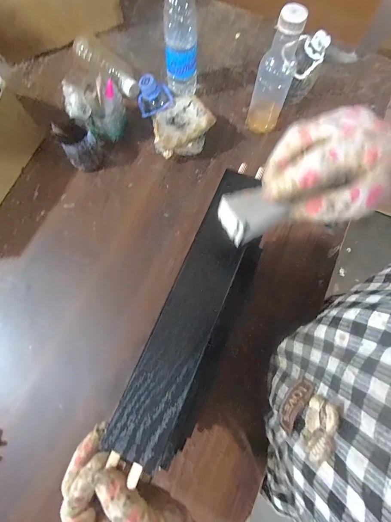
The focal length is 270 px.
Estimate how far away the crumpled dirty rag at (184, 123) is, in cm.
54.2
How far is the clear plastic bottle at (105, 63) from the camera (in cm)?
60.4
